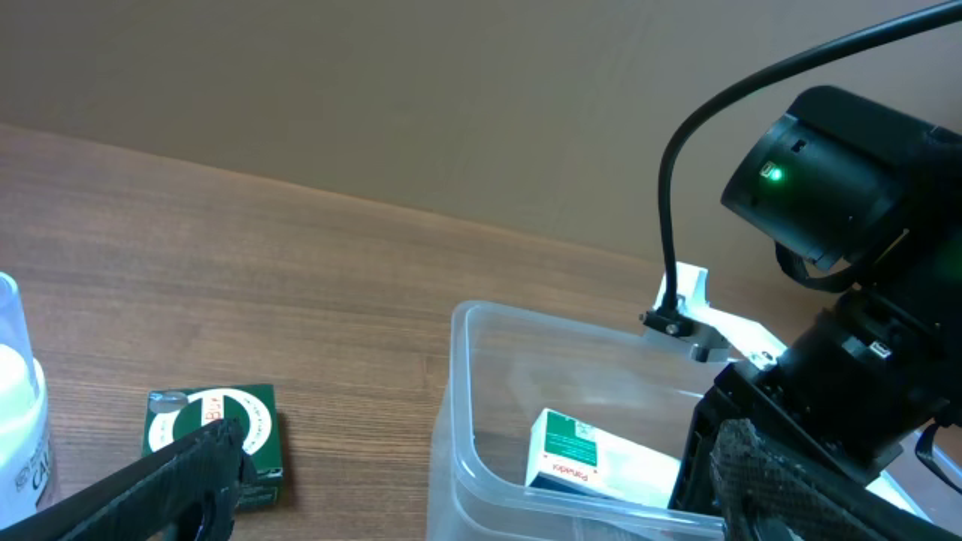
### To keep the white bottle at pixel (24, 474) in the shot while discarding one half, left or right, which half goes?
right

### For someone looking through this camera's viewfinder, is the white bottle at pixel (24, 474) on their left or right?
left

